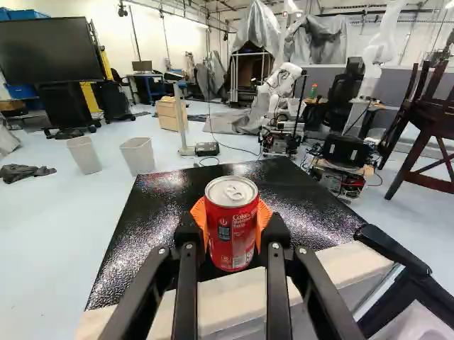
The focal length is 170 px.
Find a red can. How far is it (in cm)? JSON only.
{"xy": [230, 195], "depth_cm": 17.1}
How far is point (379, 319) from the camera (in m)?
0.289
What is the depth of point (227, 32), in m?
7.332
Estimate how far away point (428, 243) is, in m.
1.210
